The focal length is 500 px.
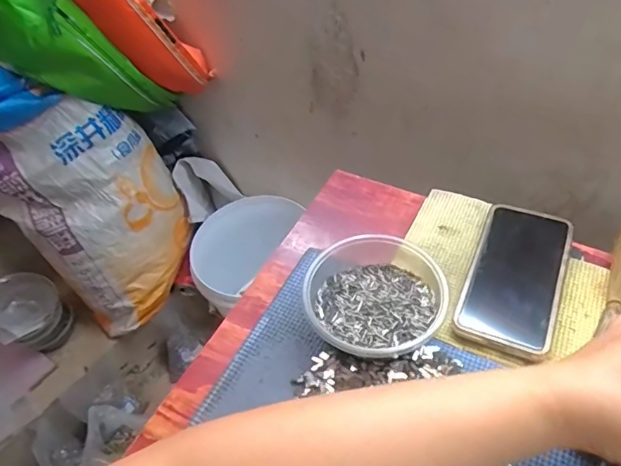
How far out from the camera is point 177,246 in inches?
41.19

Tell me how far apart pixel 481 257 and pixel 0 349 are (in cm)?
106.6

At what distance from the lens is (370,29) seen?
26.59 inches

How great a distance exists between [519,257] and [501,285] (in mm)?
34

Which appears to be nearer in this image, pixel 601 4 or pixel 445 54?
pixel 601 4

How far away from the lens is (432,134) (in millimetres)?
724

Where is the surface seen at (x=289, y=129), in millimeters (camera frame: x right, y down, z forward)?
(-44, -214, 1038)

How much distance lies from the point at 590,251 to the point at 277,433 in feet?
1.212

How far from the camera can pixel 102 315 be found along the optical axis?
105.3 centimetres

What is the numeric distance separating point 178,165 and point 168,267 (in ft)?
0.707

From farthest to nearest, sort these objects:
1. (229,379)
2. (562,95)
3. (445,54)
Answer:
(445,54) → (562,95) → (229,379)

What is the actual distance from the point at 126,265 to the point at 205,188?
10.70 inches

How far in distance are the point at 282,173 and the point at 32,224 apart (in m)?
0.500

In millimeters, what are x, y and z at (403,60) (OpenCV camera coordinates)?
(123, -229, 670)

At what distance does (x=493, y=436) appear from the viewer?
267 millimetres

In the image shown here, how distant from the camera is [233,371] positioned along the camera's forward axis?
1.384 feet

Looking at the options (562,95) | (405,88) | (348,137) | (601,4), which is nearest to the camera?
(601,4)

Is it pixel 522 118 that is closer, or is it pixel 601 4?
pixel 601 4

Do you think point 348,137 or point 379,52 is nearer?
point 379,52

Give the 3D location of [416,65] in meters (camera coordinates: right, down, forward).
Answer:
(0.139, -0.220, 0.661)

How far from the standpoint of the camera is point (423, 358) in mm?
407

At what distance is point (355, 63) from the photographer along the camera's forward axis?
2.355 ft

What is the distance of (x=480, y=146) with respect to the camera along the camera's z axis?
68.9 centimetres
